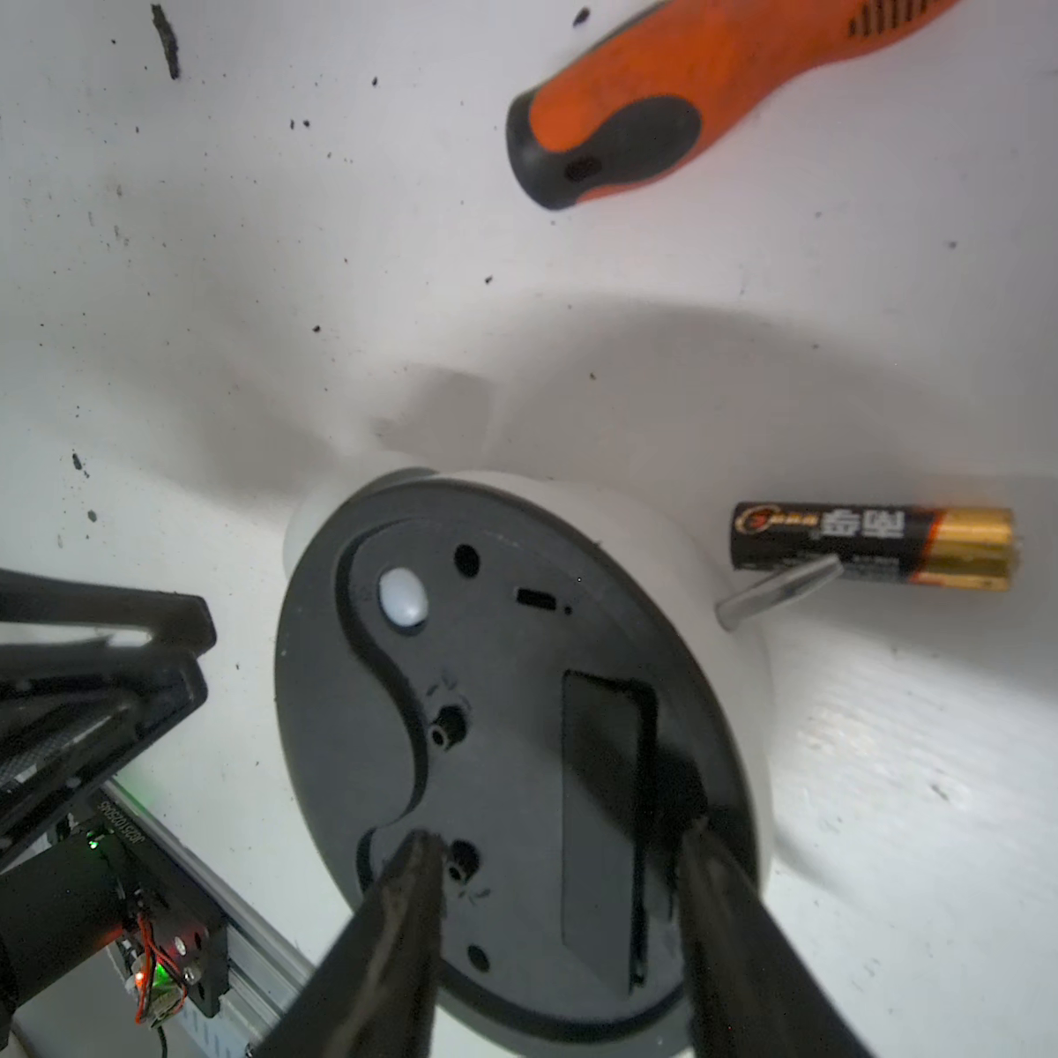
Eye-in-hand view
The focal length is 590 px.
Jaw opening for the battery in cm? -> 1.4 cm
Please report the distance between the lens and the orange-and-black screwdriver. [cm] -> 10.7 cm
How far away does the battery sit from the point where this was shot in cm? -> 11.3 cm
